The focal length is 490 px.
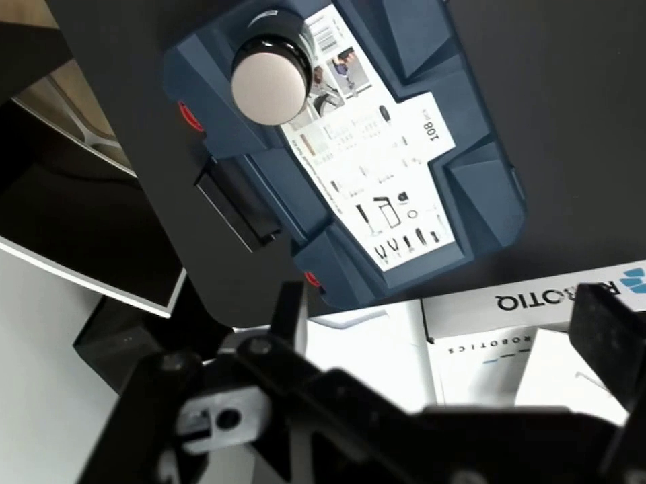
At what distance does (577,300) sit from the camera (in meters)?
0.15

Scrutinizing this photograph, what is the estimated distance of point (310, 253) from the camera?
598mm

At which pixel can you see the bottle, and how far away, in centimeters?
[271,83], 36.5 centimeters

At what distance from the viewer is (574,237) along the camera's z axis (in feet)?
2.21

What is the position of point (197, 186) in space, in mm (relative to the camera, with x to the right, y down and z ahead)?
(-144, -64, 578)

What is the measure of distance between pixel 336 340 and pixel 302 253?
0.825ft

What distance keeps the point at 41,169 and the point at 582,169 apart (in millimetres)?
1315

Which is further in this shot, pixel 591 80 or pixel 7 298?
pixel 7 298

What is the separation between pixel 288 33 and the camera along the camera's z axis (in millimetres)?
389

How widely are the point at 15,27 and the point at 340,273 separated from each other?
1.04 metres

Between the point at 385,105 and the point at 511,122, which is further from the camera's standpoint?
the point at 511,122

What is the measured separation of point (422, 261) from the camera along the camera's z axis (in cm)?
59.9

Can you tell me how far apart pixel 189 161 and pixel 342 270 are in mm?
232

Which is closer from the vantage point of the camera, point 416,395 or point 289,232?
point 289,232

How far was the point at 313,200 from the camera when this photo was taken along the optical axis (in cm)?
56.6

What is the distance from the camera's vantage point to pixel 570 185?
627 millimetres

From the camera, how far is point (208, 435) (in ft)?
0.37

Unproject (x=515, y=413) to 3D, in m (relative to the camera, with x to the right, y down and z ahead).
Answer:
(0.038, 0.034, 0.095)
